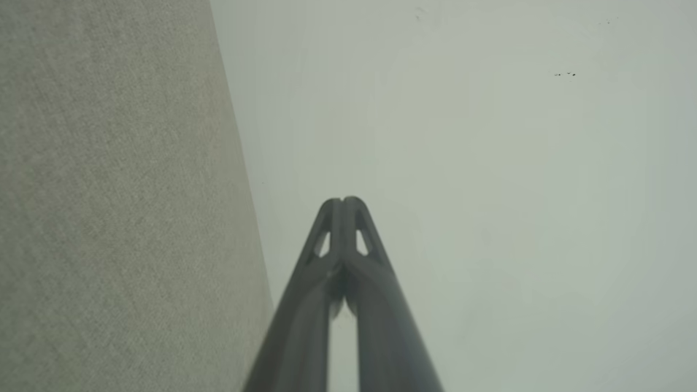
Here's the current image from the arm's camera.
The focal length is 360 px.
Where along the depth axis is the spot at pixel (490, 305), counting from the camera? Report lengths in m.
about 0.869 m
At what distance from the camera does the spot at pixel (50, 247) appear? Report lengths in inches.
about 6.4 in
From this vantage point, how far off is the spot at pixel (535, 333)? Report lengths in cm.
about 88.4 cm
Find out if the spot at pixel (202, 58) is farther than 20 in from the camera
no
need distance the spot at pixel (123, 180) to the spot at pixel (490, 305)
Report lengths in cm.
about 86.1 cm
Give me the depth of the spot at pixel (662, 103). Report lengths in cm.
about 59.2 cm
